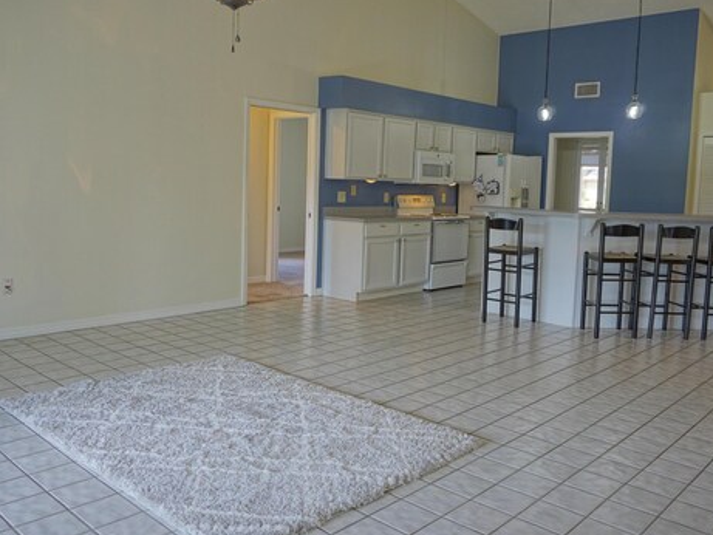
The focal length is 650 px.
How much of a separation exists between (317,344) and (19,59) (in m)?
3.08

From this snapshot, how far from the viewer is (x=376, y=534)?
241 centimetres

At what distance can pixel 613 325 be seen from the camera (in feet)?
20.0

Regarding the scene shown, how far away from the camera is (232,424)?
335 cm

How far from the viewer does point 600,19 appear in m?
8.47

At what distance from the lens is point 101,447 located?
3.03 metres

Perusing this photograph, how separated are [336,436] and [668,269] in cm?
403

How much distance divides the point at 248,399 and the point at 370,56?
5.06 meters

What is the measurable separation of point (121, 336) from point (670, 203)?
6678 mm

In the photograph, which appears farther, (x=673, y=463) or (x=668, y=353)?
(x=668, y=353)

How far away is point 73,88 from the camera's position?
16.7 feet

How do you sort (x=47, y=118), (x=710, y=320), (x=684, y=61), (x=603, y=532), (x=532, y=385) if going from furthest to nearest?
(x=684, y=61) > (x=710, y=320) > (x=47, y=118) > (x=532, y=385) > (x=603, y=532)

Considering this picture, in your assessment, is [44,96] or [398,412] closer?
[398,412]

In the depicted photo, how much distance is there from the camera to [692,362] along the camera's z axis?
4923 millimetres

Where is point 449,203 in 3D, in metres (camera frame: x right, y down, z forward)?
(1.28, -0.89, 9.01)

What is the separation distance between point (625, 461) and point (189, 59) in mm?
4747

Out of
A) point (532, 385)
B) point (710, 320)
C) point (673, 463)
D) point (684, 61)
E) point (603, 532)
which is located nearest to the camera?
point (603, 532)

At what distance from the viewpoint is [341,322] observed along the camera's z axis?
5957mm

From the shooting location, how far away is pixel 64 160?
5120 millimetres

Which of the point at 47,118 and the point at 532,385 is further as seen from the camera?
the point at 47,118

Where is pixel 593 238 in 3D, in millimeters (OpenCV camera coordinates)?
(2191, -267, 6033)

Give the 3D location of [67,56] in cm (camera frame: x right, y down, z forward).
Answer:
(-225, -164, 504)

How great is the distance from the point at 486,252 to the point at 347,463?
370 centimetres
